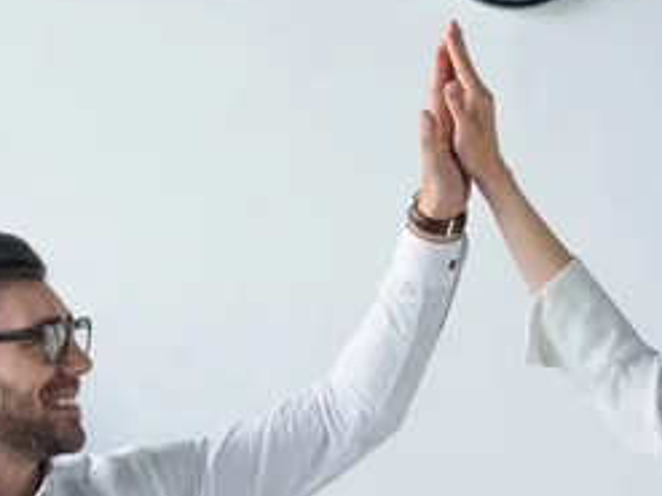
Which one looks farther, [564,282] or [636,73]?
[636,73]

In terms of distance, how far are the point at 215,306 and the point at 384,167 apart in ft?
1.33

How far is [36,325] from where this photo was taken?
3.01 metres

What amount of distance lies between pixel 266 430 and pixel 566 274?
45 centimetres

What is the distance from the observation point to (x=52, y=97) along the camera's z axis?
4.60 metres

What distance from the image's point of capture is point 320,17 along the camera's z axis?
182 inches

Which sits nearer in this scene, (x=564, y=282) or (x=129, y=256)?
(x=564, y=282)

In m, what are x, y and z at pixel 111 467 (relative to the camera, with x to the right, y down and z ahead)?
(-0.27, 0.27, 3.00)

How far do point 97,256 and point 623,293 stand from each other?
0.98 m

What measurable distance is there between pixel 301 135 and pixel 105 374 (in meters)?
0.57

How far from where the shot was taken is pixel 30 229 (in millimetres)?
4573

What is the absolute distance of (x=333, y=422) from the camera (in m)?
3.07

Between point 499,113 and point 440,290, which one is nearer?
point 440,290

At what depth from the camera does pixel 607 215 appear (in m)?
4.58

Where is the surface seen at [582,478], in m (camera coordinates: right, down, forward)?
(0.47, 0.43, 4.54)

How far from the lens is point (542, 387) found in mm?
4552

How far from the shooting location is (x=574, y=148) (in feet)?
15.0

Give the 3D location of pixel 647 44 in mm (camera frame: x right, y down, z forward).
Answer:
(595, -384, 4619)

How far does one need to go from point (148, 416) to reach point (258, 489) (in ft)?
4.95

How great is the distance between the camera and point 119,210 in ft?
15.0

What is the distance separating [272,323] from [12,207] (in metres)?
0.52
